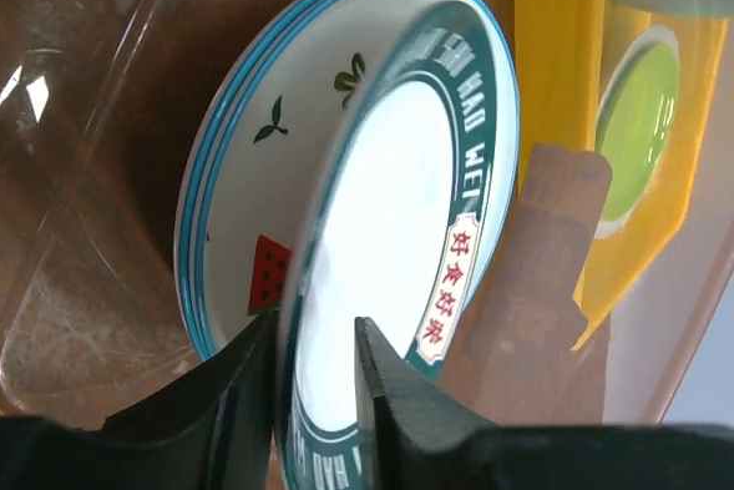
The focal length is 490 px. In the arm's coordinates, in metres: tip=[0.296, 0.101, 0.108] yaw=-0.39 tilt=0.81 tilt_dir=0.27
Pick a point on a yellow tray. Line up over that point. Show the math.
Yellow tray: pixel (575, 35)
Where the gripper would land: (243, 276)
Offset right in the picture ~ 0.225 m
Offset up in the picture ~ 0.088 m
Picture right, in the arm's axes = (cos(yaw), sin(yaw)) = (cos(-0.39), sin(-0.39)) = (0.925, -0.380)
Picture up, in the arm's axes = (-sin(yaw), cos(yaw)) = (0.380, 0.925)
Move = offset right * picture right + offset up * picture up = 0.225 * (0.925, -0.380) + 0.088 * (0.380, 0.925) = (0.242, -0.004) m
Target = tip + move = (0.296, 0.101) + (0.242, -0.004) = (0.538, 0.097) m
Distance to move = sqrt(0.242**2 + (-0.004)**2) = 0.242 m
Lined up already (within 0.02 m)? 0.242 >= 0.02, so no
